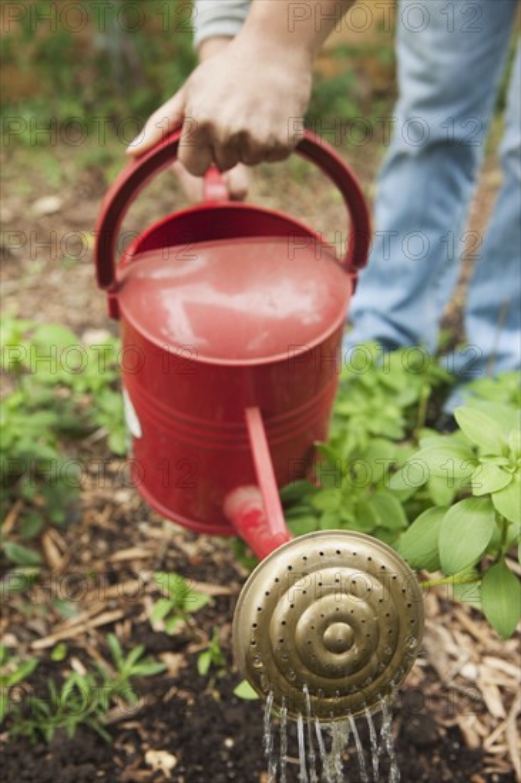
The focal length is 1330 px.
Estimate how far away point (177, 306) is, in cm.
90.0
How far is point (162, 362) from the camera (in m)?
0.90
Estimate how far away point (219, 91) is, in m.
0.85
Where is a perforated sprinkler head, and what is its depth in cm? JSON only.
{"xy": [329, 624], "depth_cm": 78.3}
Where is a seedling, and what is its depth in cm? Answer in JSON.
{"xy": [84, 696], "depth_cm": 97.2}
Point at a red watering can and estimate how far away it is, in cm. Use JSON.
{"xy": [258, 423], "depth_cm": 89.8}
